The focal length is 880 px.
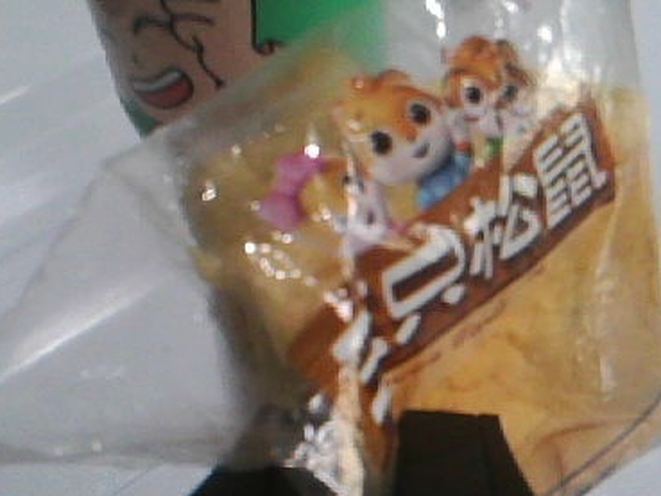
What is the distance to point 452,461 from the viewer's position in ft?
0.331

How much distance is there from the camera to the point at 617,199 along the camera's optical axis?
148 millimetres

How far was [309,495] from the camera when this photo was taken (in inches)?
3.75

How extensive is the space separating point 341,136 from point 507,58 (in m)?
0.034

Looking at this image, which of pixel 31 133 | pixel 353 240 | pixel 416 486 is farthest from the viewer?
pixel 31 133

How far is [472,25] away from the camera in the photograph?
148mm

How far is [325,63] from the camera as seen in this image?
13.6 cm

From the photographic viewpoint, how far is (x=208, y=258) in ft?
0.383

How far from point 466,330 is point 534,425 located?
2.6cm

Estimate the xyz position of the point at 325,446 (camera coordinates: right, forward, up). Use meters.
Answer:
(-0.001, 0.103, -0.023)

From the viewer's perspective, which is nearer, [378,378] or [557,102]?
[378,378]

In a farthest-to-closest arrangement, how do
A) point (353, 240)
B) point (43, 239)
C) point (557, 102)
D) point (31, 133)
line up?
point (31, 133), point (43, 239), point (557, 102), point (353, 240)

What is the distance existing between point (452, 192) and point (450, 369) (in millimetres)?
26

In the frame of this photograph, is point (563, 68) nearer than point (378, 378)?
No

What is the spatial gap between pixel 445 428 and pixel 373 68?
2.22 inches

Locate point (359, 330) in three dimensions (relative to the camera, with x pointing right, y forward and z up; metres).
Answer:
(0.004, 0.113, -0.011)

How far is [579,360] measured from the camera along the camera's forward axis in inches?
5.82

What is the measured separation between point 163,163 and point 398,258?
0.128 feet

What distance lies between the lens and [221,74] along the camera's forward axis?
17.2 cm

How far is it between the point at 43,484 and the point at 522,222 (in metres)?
0.300

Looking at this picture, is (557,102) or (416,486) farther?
(557,102)

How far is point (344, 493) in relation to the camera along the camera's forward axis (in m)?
0.097

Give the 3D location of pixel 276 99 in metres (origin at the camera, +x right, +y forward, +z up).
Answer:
(-0.008, 0.131, 0.022)
